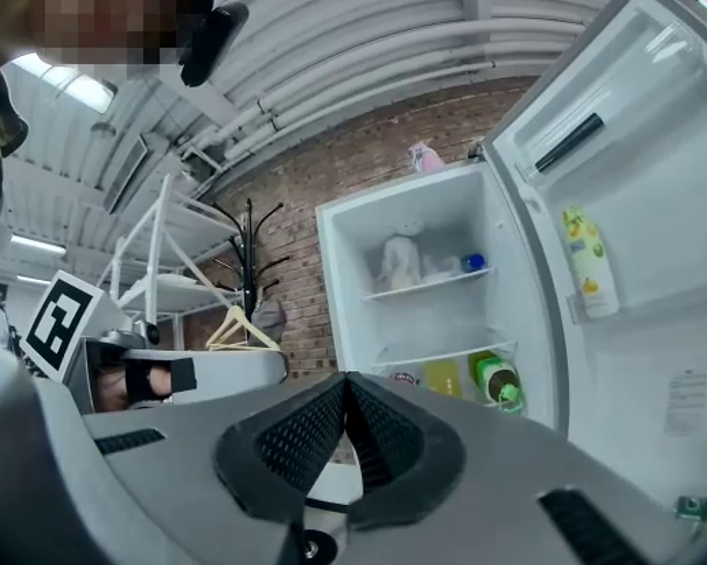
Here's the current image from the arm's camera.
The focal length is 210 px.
spatial distance the open fridge @ x=437, y=229 to the surface at x=399, y=133: 3ft.
est. distance the surface at x=198, y=180 to the surface at x=404, y=153: 6ft.
camera range to the open fridge @ x=437, y=229: 2ft.
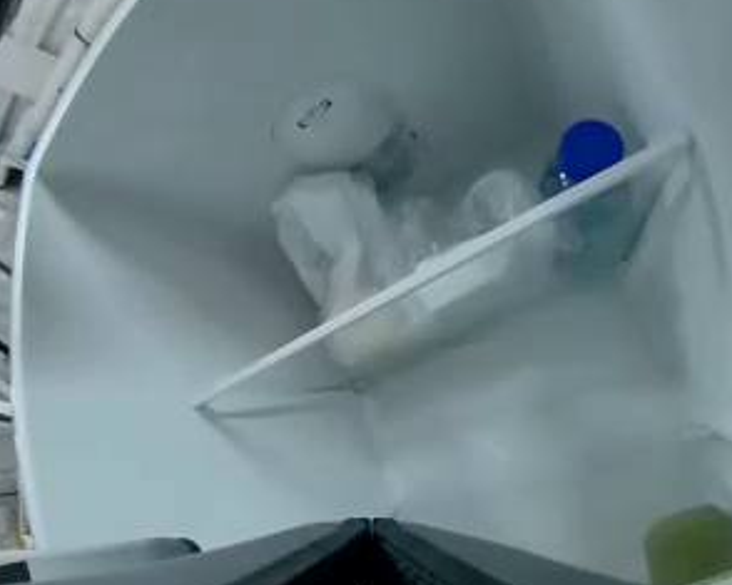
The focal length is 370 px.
spatial distance the surface at x=202, y=145 to the blue-capped bottle @ x=588, y=158: 1ft.
camera range to the surface at x=202, y=145: 1ft.
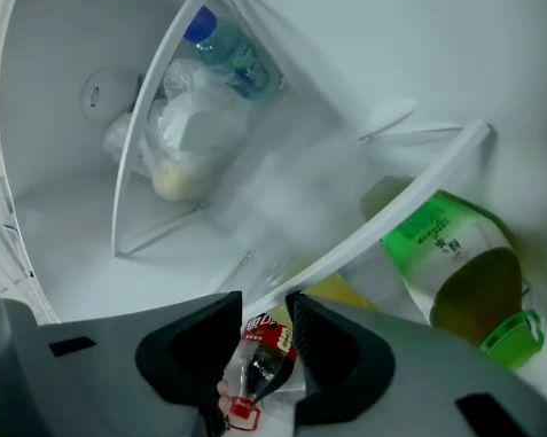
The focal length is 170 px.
camera range to the surface at x=346, y=178: 1ft.
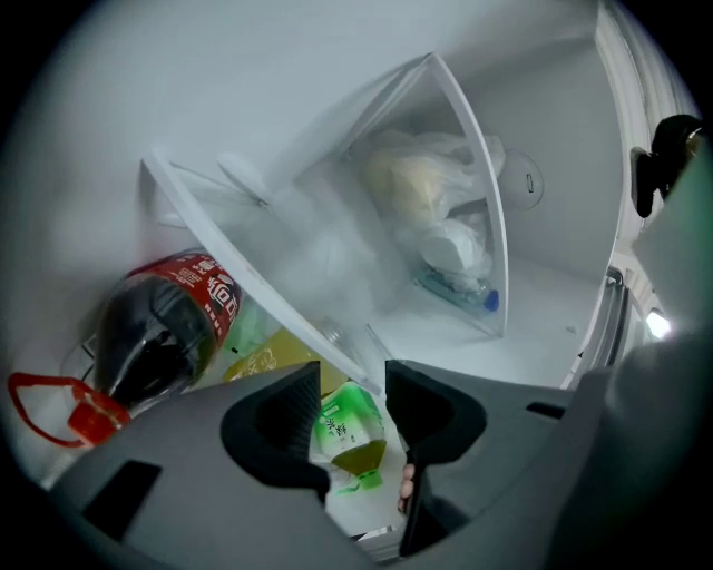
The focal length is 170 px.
camera range to the surface at x=248, y=216: 1ft.
